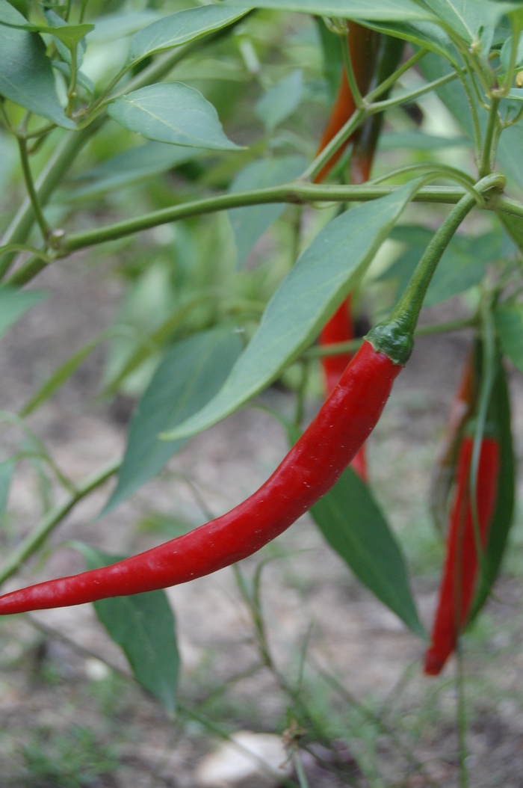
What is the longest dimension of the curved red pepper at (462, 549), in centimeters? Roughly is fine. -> about 8 cm
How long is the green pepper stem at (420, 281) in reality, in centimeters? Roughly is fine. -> about 5 cm
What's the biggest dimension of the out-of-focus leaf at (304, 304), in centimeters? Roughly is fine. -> about 7 cm
